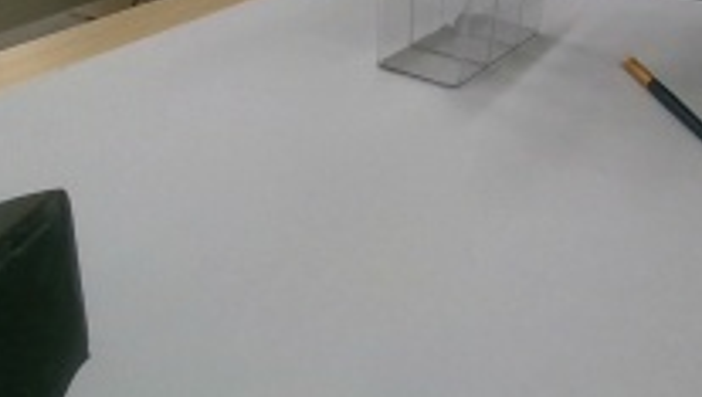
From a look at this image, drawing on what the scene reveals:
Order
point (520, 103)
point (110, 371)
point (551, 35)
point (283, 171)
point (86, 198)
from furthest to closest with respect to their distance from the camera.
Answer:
point (551, 35), point (520, 103), point (283, 171), point (86, 198), point (110, 371)

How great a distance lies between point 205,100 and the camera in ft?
1.36

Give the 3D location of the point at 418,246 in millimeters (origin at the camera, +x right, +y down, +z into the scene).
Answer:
(28, 19, 305)

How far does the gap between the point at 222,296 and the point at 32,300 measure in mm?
200

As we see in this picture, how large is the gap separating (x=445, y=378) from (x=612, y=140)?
197 mm

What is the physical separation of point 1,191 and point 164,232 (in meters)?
0.08

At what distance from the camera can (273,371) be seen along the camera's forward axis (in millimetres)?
246

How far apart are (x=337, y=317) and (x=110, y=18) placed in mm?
403

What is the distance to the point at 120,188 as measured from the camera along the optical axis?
0.34 m

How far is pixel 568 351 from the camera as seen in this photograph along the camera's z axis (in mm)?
257

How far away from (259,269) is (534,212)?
12.5 centimetres

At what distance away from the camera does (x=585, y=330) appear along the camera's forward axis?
265 mm

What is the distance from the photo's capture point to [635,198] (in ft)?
1.11

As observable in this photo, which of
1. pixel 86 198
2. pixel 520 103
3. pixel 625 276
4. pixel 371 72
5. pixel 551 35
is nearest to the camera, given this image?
pixel 625 276

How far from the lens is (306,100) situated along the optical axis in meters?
0.42

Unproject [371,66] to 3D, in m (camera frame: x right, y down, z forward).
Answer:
(0.013, -0.084, 0.462)

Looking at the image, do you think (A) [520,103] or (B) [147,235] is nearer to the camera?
(B) [147,235]

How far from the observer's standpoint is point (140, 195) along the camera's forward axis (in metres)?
0.33

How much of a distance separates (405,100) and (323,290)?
170 millimetres

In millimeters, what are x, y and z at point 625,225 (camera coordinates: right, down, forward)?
(121, 12, 321)

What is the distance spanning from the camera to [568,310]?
27.4 cm

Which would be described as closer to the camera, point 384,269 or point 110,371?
point 110,371

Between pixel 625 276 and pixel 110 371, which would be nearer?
pixel 110 371
